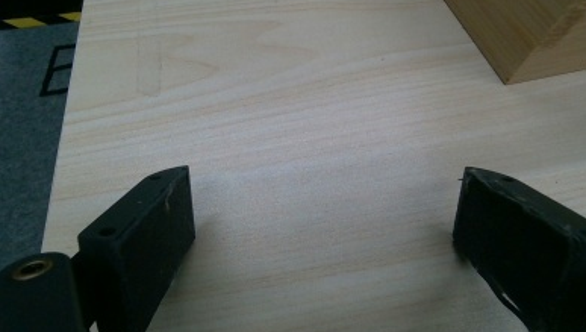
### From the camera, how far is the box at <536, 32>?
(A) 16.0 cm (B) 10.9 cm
(B)

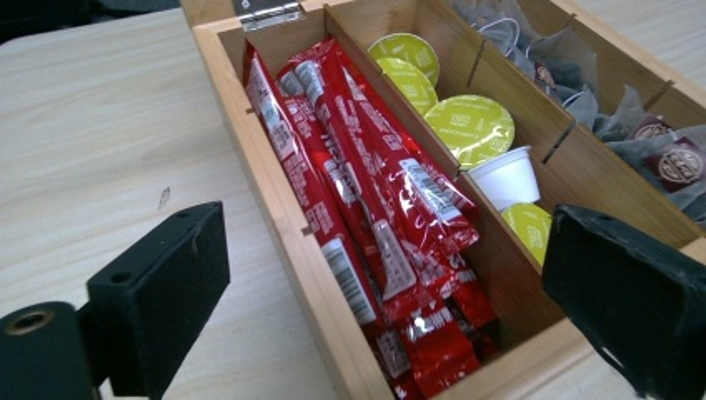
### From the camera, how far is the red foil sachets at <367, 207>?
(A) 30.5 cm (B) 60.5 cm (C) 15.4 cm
(C)

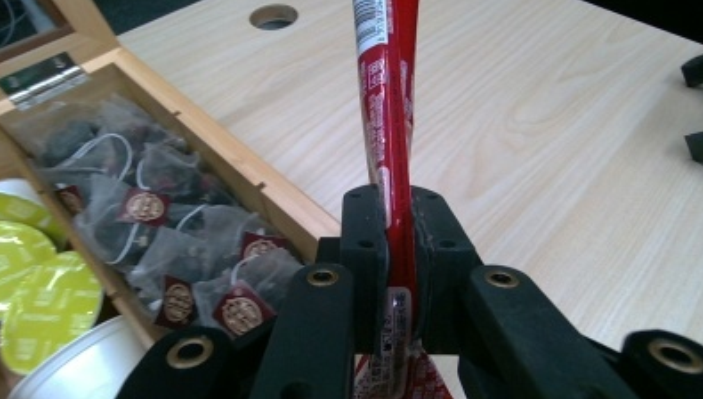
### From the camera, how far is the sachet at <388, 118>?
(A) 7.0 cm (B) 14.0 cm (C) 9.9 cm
(C)

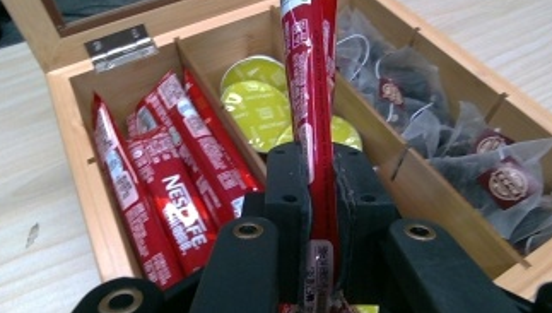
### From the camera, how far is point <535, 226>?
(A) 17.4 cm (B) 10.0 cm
(A)

